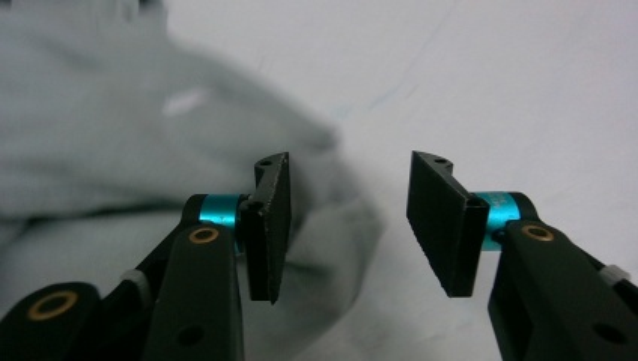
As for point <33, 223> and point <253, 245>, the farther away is point <33, 223>.
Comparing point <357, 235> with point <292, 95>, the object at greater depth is point <292, 95>.
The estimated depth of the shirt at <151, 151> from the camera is 0.161 meters.
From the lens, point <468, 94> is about 0.162 meters away.
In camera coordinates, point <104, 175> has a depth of 0.154 meters.
